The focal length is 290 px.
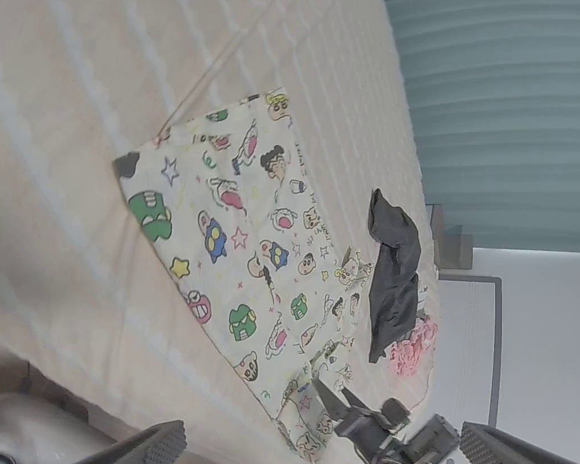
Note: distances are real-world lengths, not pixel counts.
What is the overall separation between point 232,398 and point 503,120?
1.739 metres

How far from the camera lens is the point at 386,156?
950mm

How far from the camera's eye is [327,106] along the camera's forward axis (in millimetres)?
601

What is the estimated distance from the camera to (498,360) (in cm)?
122.9

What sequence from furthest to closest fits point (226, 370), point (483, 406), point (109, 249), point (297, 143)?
point (483, 406)
point (297, 143)
point (226, 370)
point (109, 249)

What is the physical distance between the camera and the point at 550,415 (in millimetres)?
891

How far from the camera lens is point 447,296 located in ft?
5.586

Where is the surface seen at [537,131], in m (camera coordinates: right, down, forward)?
(1.280, -0.594, 1.224)

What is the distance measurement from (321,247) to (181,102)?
0.352 meters

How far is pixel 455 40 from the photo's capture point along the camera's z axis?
1174mm

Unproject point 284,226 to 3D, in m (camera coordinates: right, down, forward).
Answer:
(-0.010, -0.008, 0.470)

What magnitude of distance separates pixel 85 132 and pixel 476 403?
5.522ft

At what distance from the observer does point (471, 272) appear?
5.862 feet

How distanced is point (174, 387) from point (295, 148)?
1.266ft

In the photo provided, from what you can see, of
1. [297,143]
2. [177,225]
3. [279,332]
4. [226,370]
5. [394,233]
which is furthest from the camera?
[394,233]

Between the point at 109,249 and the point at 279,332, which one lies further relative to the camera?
the point at 279,332

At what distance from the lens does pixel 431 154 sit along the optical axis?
1.656 m

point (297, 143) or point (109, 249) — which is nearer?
point (109, 249)

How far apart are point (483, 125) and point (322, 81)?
1.275 metres

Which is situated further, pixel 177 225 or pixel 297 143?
pixel 297 143

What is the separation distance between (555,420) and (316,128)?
1639 mm

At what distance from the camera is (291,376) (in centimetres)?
43.2

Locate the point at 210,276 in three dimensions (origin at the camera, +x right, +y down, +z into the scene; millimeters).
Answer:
(-87, 47, 314)
